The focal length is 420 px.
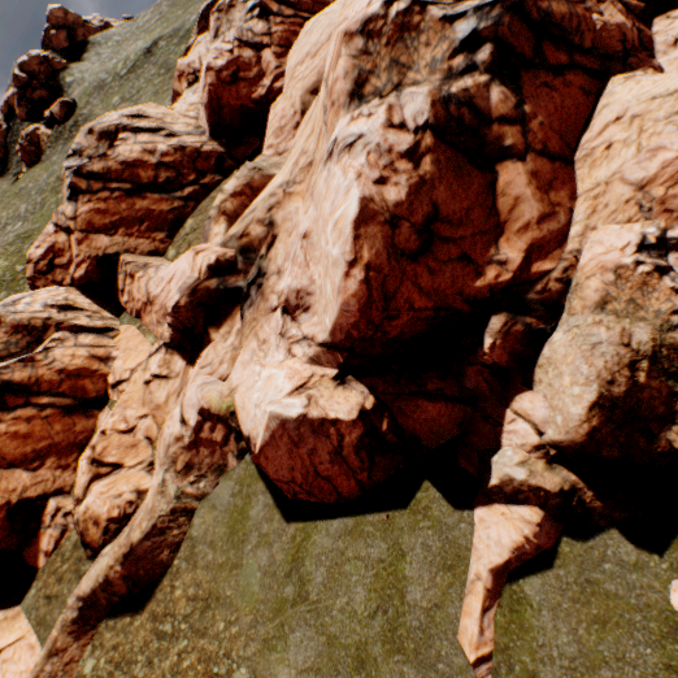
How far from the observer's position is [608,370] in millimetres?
8163

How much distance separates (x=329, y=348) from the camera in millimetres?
13134

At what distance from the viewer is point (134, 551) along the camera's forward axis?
50.8 feet

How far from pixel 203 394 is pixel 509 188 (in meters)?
13.0

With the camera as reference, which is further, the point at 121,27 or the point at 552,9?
the point at 121,27

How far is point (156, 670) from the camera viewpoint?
13.7 metres

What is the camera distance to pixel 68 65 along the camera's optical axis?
67860mm

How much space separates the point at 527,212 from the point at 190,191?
2506 centimetres

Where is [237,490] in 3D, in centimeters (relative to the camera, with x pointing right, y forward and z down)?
(-365, 1521, 550)

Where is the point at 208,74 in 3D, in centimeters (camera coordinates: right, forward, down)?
(-855, 2840, -1750)

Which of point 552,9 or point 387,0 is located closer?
point 552,9

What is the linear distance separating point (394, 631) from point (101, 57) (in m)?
85.9

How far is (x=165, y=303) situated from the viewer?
22.5 metres

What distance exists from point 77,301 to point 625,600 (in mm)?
31309

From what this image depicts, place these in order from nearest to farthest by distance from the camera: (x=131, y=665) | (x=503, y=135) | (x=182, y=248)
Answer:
(x=503, y=135)
(x=131, y=665)
(x=182, y=248)

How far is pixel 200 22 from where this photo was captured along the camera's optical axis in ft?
156

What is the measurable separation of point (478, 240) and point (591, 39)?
23.5 ft

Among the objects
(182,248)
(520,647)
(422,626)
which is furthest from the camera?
(182,248)

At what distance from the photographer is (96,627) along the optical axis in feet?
52.8

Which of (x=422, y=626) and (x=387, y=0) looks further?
(x=387, y=0)

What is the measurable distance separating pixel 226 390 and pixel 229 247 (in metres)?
6.89

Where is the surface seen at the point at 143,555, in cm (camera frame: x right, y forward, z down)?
(-708, 1546, 791)

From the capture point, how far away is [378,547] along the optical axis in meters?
11.2
